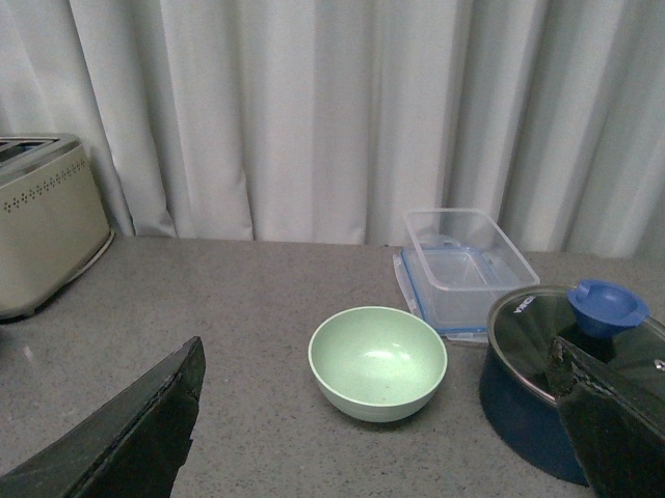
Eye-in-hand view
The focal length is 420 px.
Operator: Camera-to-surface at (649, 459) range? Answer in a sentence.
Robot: The distance from the camera to the surface at (649, 459) is 7.0 cm.
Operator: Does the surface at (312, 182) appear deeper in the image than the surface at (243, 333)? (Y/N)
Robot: Y
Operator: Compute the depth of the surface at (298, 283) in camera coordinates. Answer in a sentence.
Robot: The depth of the surface at (298, 283) is 60.5 cm.
